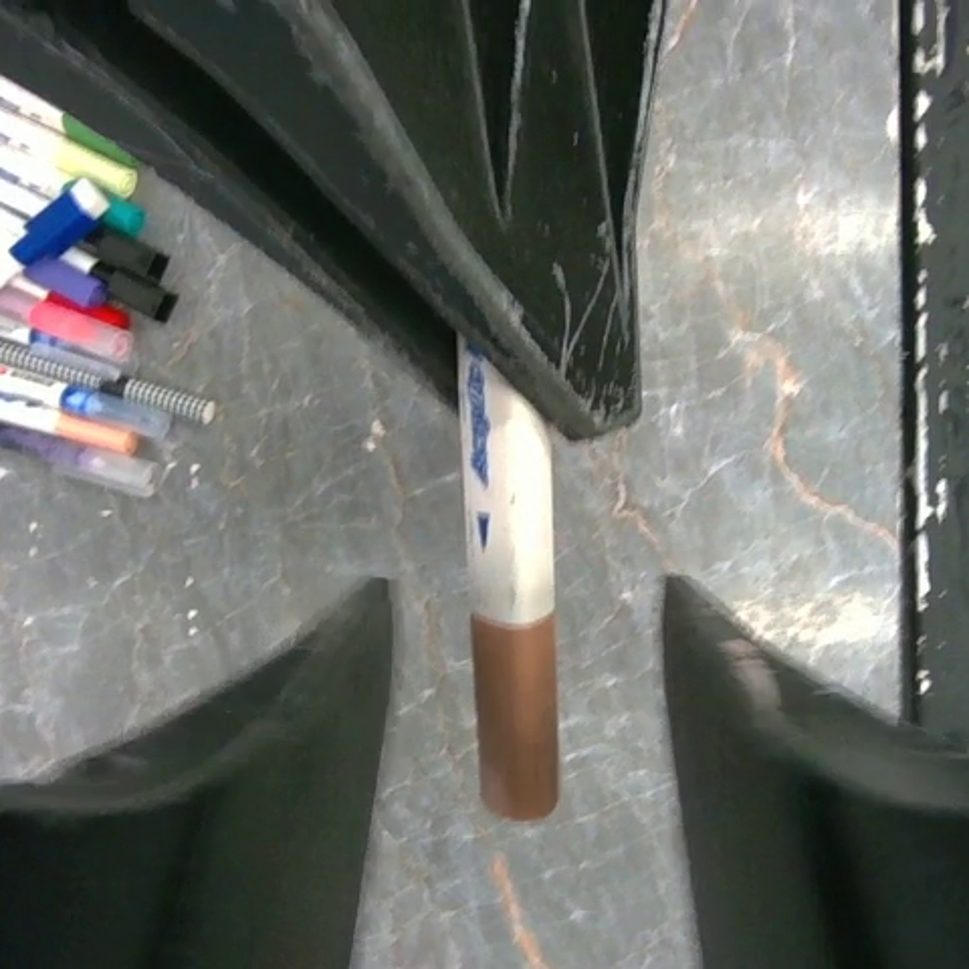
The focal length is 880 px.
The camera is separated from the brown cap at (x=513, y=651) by 12.2 cm.
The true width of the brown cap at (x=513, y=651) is 1.1 cm.
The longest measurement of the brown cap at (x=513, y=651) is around 2.9 cm.
